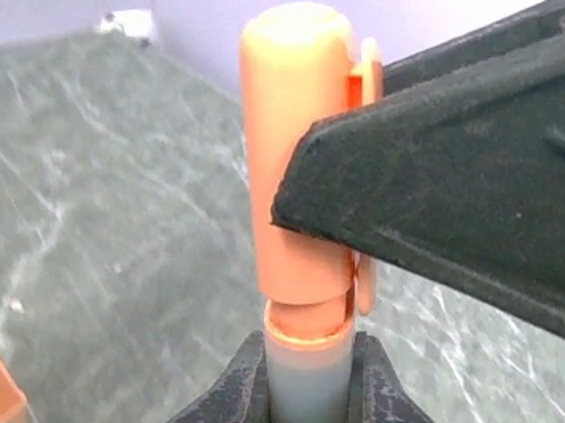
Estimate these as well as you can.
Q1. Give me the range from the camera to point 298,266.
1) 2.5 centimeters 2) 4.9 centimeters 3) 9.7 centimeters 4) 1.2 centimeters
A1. 3)

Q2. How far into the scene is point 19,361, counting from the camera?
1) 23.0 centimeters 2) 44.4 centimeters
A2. 2)

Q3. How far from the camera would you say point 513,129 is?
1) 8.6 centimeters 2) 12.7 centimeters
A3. 1)

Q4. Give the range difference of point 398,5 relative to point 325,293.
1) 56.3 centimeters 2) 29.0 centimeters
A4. 1)

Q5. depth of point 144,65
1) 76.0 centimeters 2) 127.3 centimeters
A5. 1)

